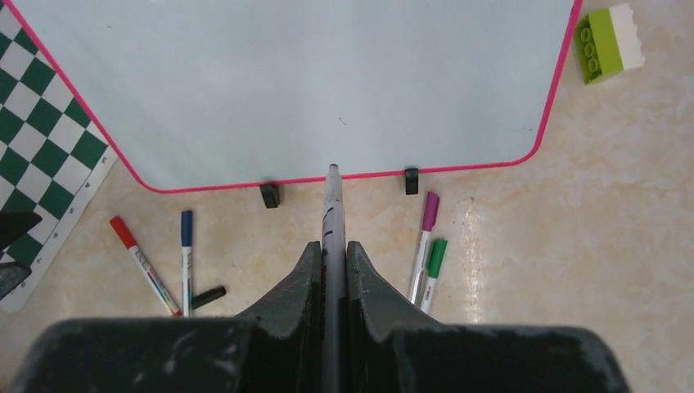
The point at (428,248) is how far from the camera?
Answer: ~38.2 cm
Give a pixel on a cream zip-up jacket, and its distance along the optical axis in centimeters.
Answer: not in frame
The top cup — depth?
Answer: no top cup in this image
